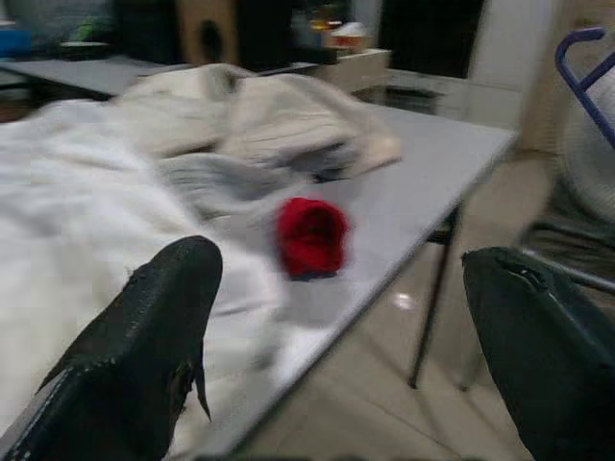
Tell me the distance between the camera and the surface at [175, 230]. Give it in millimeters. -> 237
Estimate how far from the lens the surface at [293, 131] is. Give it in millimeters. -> 466
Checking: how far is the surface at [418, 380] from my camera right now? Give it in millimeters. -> 1118
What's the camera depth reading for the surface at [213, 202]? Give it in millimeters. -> 317
